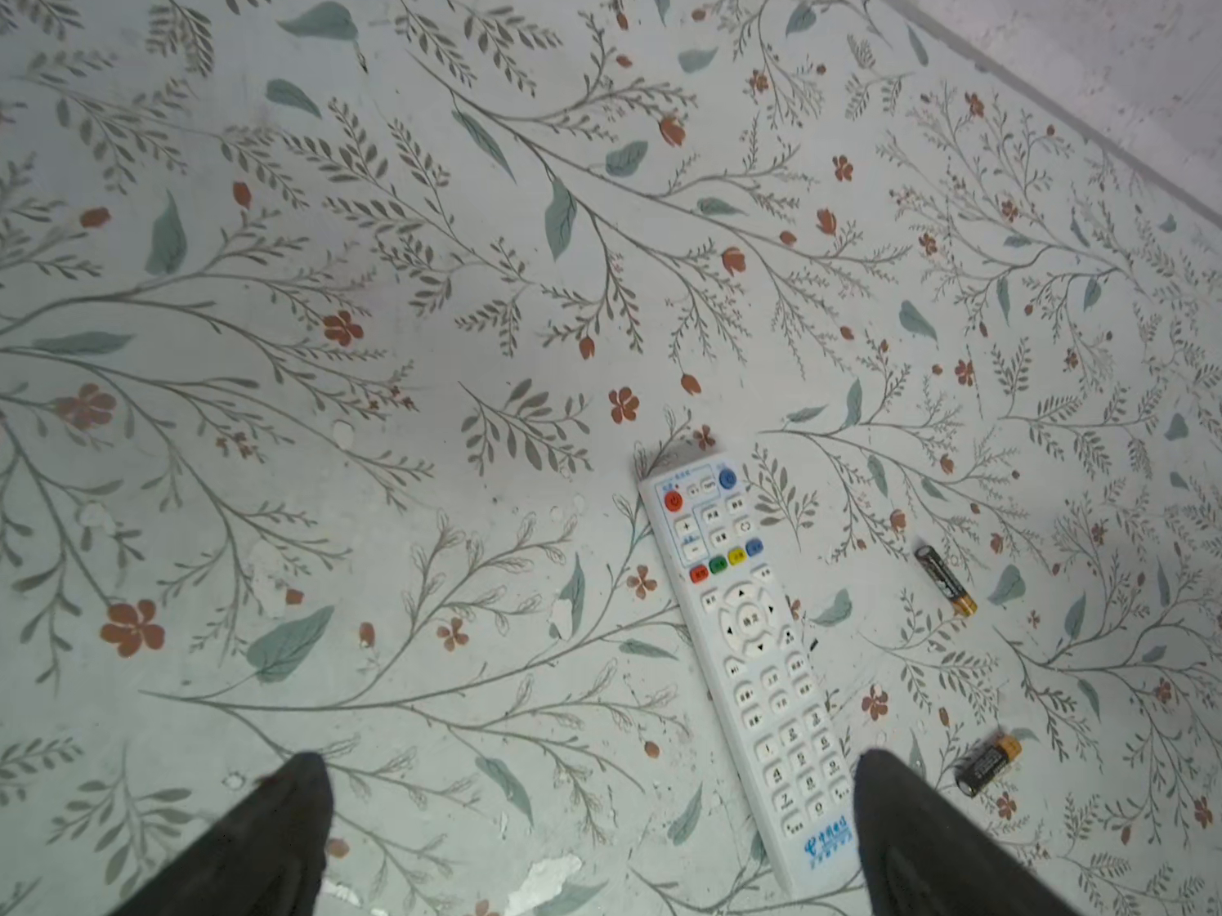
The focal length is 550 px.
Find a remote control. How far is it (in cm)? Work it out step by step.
Location: (756, 663)
Endpoints: (710, 693), (808, 658)
Apparent size = sqrt((808 - 710)**2 + (693 - 658)**2) = 104 px
Physical size ~ 5.0 cm
Distance = focal length * physical size / apparent size = 550 * 5.0 / 104 = 26.4 cm
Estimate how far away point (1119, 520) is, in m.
0.375
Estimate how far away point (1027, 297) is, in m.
0.379
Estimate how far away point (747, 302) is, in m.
0.300
